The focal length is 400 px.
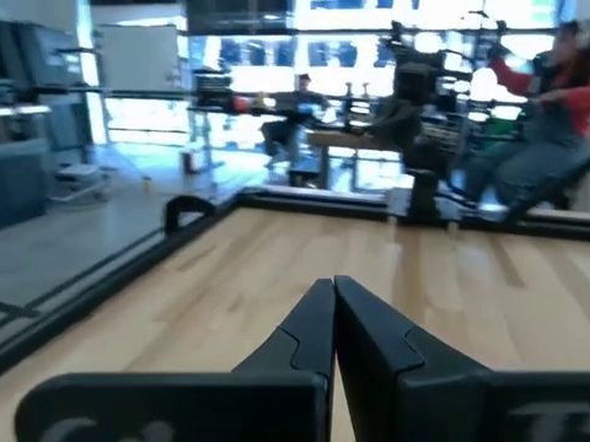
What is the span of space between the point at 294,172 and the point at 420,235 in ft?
7.143

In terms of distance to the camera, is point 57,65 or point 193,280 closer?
point 193,280

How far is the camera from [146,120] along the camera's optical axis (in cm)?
441.4

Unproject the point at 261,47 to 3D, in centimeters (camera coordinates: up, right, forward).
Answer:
(175.0, -34.1, 402.0)

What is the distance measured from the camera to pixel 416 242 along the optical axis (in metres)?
0.651

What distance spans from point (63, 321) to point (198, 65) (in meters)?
4.198

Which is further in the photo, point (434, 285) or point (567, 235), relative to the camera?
point (567, 235)

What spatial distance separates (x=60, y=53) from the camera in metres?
3.963

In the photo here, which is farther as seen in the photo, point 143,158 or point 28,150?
point 143,158

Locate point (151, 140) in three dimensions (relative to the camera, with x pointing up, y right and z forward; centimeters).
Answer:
(90.9, -162.1, 450.3)

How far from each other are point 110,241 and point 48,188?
1100 millimetres

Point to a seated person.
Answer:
[562,111]

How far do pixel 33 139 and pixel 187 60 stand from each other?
167.8 cm

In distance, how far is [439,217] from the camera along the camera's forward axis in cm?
70.5

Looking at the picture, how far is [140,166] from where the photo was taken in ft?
14.655

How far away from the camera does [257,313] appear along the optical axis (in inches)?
17.42

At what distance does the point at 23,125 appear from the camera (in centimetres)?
340.2

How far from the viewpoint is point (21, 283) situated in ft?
7.084
